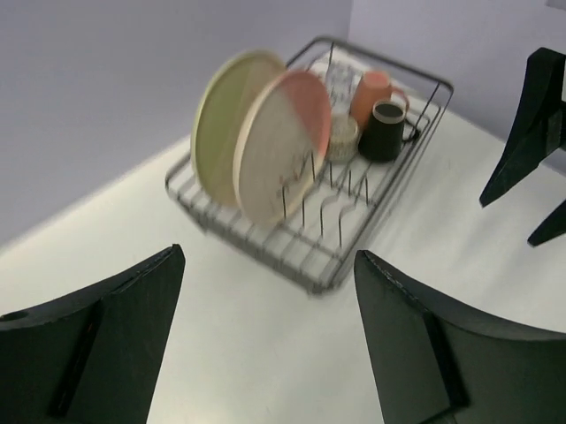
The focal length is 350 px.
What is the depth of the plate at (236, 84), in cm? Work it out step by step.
Real size ≈ 18.2 cm
Edge pixels: (205, 190), (255, 50)
Size in the image = √((255 − 205)² + (190 − 50)²) = 149 px
Depth = focal length × real size ÷ size in the image = 350 × 18.2 ÷ 149 = 42.8 cm
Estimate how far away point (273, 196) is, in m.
0.47
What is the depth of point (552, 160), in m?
0.61
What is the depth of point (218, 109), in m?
0.41
